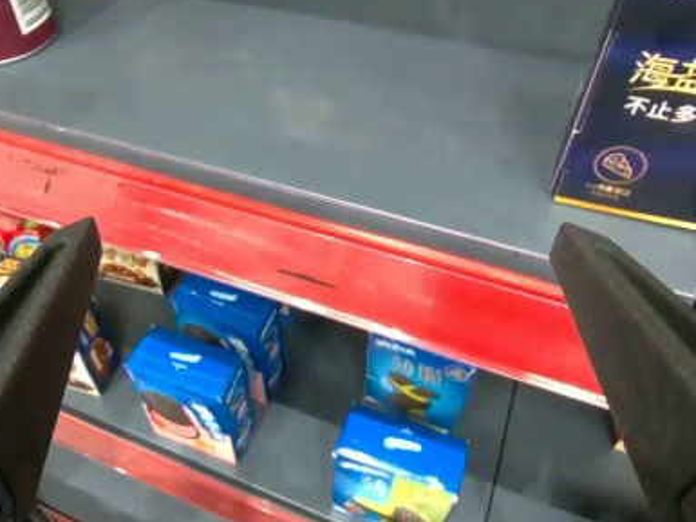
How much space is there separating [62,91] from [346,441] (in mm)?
329

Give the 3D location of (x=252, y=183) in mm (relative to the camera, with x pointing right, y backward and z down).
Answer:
(-41, -250, -33)

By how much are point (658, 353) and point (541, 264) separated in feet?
0.45

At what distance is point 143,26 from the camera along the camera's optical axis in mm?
337

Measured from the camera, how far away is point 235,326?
1.694ft

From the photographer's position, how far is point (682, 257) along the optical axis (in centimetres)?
23.3

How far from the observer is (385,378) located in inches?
22.58

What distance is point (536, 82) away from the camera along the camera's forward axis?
0.30m

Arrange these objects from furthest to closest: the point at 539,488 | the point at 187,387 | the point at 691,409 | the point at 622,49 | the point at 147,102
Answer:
1. the point at 539,488
2. the point at 187,387
3. the point at 147,102
4. the point at 622,49
5. the point at 691,409

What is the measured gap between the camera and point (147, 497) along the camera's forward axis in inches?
24.15

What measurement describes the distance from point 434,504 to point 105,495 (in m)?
0.36

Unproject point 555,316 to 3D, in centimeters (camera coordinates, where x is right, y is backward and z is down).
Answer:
(7.6, -22.7, 2.1)

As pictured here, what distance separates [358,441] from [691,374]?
407mm

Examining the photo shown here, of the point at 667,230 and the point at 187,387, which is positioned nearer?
the point at 667,230

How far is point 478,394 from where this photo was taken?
25.62 inches

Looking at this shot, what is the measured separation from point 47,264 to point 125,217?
0.18 metres

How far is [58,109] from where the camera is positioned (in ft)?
0.92

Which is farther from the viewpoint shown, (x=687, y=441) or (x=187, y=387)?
(x=187, y=387)

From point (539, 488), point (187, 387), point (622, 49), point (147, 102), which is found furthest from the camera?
point (539, 488)

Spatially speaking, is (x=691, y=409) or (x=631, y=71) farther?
(x=631, y=71)

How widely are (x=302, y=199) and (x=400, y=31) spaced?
5.67 inches

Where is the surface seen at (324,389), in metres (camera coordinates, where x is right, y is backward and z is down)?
(-0.027, -0.636, 0.138)

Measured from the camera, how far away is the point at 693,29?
191 millimetres
